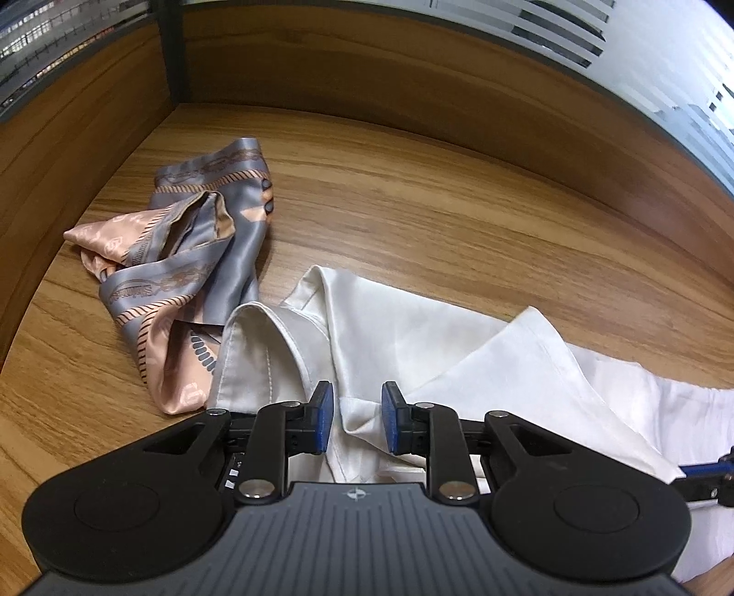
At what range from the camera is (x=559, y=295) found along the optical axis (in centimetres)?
24.2

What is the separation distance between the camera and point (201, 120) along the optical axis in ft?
0.986

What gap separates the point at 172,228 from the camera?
17.9cm

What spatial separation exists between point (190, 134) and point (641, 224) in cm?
53.2

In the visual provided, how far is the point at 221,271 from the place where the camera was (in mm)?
189

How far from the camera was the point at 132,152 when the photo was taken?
0.268 m

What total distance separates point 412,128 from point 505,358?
10.25 inches

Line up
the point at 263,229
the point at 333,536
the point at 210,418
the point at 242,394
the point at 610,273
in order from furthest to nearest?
the point at 610,273 > the point at 263,229 > the point at 242,394 > the point at 210,418 > the point at 333,536

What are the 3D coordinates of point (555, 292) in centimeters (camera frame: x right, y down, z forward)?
(15.1, -1.2, 24.3)

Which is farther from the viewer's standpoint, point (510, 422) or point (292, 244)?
point (292, 244)

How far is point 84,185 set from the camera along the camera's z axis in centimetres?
21.6

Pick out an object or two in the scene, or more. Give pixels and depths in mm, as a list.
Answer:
- wood-grain tabletop (436, 220): 261 mm
- bunched silky scarf (184, 257): 170 mm

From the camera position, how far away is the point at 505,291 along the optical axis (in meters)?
0.236

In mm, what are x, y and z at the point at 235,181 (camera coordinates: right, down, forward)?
(-86, -83, 204)

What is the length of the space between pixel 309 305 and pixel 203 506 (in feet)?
0.517

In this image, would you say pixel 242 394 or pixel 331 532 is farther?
pixel 242 394

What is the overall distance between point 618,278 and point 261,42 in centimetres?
41.9

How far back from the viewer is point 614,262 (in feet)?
0.889
